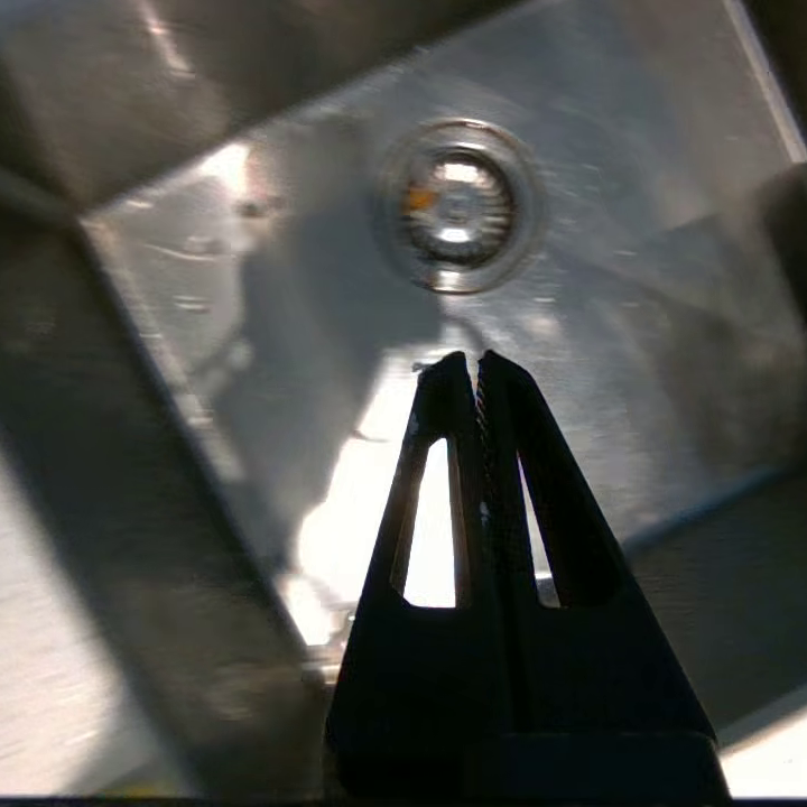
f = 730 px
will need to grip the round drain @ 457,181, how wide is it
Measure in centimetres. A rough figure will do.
11
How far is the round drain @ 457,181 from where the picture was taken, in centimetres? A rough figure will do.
49
